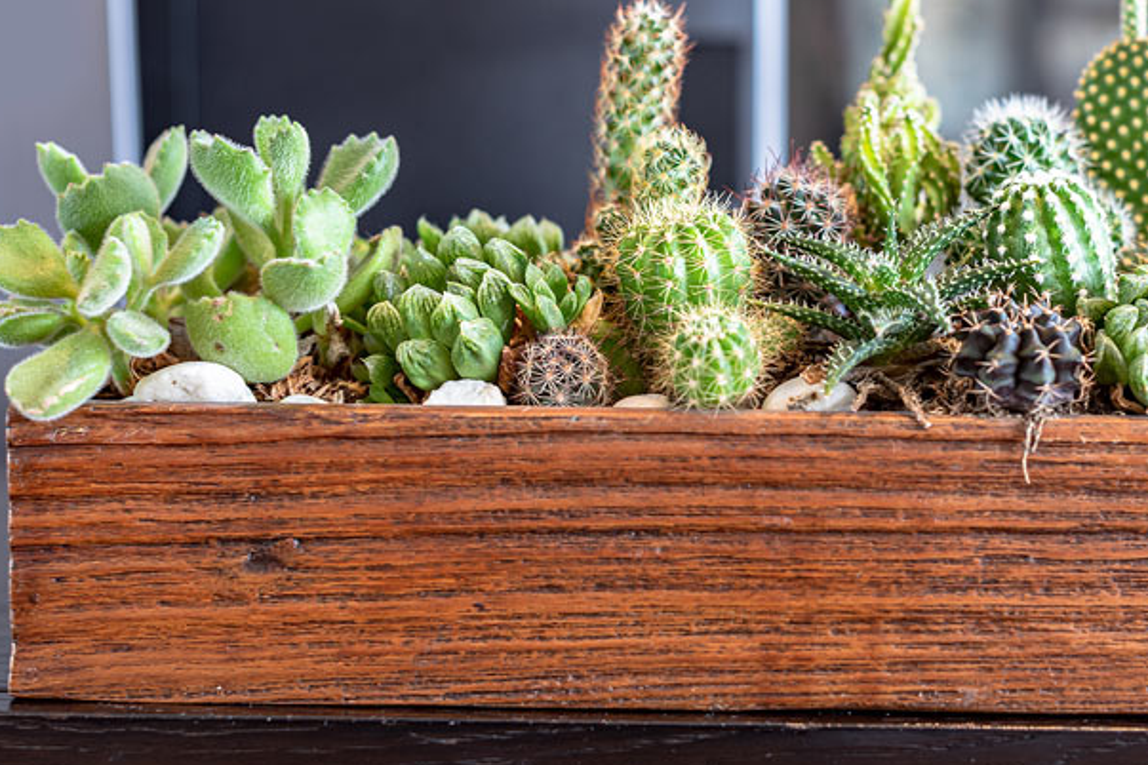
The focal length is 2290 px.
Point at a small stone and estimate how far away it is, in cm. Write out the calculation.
Position in the image: (193, 385)
Edges: (136, 385), (246, 385)
Size in the image = 246 - 136 = 110 px
Real size ≈ 3.0 cm
Depth = focal length × real size / size in the image = 2290 × 3.0 / 110 = 62.5 cm
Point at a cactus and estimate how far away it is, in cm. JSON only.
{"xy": [1143, 98], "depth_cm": 73.3}
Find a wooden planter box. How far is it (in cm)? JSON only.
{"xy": [751, 564], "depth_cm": 61.0}
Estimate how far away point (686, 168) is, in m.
0.68
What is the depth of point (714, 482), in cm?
60.7
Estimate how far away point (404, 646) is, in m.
0.61
